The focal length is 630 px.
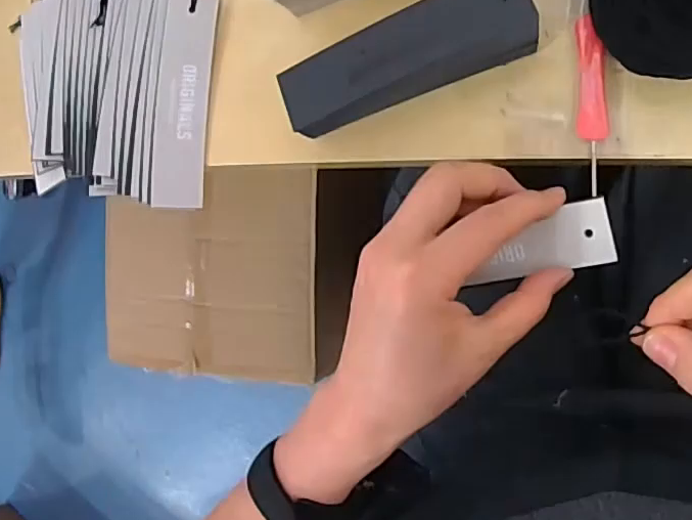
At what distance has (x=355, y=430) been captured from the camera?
0.933 ft

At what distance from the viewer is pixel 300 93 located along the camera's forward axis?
0.965ft

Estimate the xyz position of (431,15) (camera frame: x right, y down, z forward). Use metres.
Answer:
(0.035, -0.110, 0.267)

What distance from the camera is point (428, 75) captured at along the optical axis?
0.278 meters

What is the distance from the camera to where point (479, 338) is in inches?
10.73

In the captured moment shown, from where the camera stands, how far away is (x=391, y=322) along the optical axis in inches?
10.41

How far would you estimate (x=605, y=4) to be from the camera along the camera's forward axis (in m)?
0.255

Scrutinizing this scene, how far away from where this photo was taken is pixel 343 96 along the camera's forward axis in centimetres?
28.6

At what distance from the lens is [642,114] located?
0.897ft

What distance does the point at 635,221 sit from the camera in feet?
1.472
